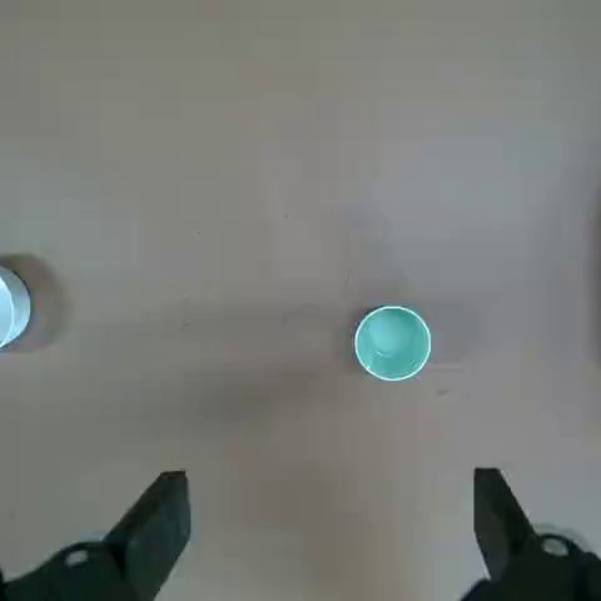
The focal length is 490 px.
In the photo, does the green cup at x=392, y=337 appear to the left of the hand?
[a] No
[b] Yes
[a]
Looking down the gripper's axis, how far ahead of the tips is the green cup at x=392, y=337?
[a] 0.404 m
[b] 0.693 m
[a]
